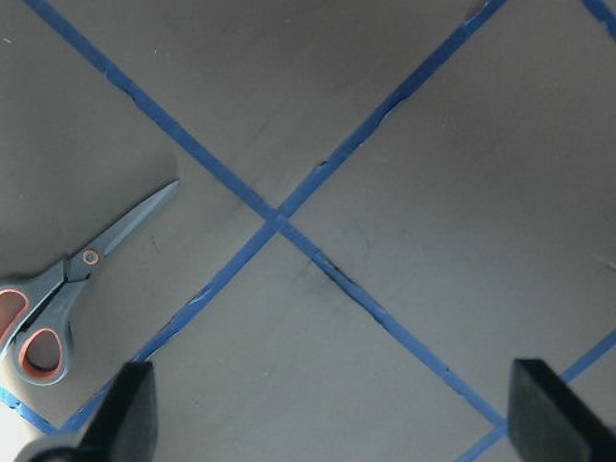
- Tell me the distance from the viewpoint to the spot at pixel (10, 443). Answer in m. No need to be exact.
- about 0.44 m
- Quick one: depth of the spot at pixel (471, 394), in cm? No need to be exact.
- about 44 cm
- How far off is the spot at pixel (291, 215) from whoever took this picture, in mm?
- about 395 mm
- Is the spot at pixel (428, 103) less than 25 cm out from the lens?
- no
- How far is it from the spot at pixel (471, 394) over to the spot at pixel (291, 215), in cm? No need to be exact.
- about 19 cm
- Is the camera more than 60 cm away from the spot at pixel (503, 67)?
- no
